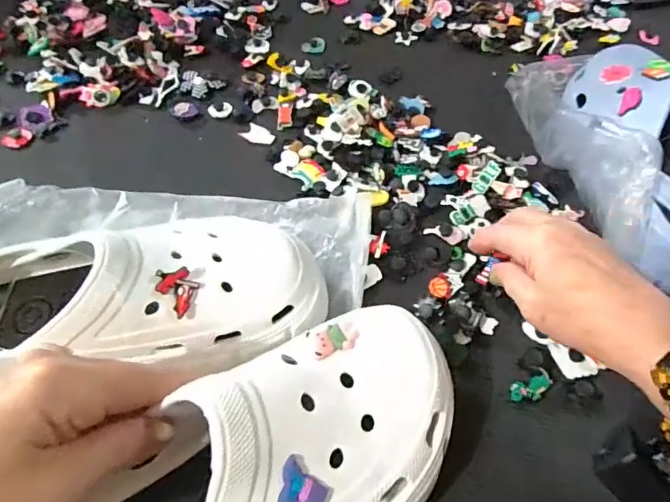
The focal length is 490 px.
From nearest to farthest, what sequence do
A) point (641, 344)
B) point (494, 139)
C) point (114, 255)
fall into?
point (641, 344)
point (114, 255)
point (494, 139)

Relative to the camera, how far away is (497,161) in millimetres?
429

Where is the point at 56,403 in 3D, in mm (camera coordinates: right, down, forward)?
(-105, 56, 206)

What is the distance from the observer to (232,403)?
230 millimetres

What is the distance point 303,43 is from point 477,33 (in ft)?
0.716

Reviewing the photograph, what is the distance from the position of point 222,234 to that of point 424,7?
448 millimetres

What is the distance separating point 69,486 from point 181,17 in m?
0.545

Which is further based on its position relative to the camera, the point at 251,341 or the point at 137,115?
the point at 137,115

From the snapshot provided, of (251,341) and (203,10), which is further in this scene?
(203,10)

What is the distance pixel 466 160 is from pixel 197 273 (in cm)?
26.3

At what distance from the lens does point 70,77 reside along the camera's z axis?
542 mm

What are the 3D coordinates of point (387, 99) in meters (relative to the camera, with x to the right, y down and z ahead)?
(0.057, -0.164, 0.504)

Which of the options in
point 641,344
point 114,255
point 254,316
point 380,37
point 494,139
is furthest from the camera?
point 380,37

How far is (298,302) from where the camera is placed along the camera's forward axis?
326mm

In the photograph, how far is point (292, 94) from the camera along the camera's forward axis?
52.1cm

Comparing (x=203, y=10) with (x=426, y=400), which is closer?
(x=426, y=400)

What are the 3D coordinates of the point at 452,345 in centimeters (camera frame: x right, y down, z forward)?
(8.7, 6.8, 35.9)

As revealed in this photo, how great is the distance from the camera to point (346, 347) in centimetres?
27.6

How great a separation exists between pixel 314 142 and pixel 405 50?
19.6 cm

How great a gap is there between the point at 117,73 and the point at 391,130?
0.313m

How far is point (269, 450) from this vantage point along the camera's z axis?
238 mm

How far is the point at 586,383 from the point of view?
0.337 m

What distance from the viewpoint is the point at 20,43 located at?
1.919ft
